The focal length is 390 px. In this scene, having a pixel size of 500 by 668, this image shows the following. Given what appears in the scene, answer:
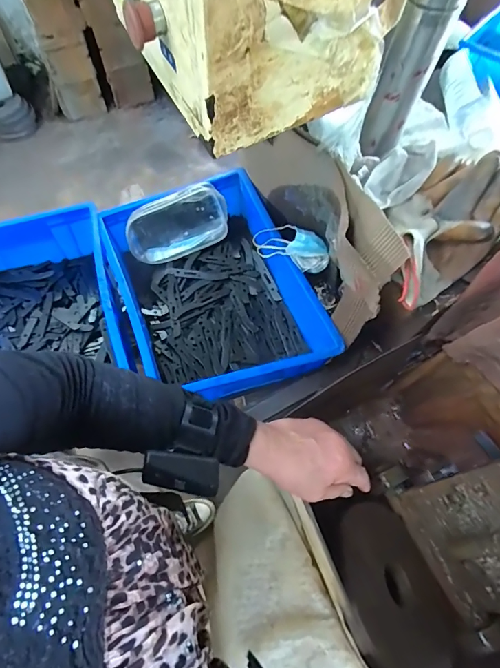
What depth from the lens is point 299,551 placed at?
505 mm

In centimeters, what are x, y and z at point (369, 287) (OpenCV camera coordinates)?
(14.5, -5.7, 50.0)

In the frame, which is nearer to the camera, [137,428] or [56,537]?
[56,537]

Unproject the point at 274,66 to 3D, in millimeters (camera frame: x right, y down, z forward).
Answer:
(20, -237, 348)

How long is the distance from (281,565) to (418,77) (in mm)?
638

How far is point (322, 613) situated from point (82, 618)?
0.395m

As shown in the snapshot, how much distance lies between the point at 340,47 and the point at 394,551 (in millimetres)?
582

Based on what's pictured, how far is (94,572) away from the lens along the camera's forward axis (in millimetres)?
204

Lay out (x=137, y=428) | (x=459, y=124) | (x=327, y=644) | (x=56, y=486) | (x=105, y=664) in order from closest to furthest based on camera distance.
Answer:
(x=105, y=664), (x=56, y=486), (x=137, y=428), (x=327, y=644), (x=459, y=124)

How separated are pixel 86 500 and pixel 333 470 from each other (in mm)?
257

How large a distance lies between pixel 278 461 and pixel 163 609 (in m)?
0.199

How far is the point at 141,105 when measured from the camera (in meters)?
1.841

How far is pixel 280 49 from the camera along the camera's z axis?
1.104ft

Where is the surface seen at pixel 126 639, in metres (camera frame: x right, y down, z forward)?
(-0.066, 0.161, 0.197)

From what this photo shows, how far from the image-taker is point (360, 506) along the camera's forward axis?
531mm

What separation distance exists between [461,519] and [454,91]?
1.995 feet

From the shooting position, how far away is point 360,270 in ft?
1.605

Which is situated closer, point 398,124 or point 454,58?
point 398,124

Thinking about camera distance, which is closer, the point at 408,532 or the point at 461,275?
the point at 461,275

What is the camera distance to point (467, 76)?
615mm

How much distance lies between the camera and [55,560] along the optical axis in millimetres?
195

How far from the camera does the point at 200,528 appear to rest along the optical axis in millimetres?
1137

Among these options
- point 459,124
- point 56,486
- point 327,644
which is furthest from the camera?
point 459,124
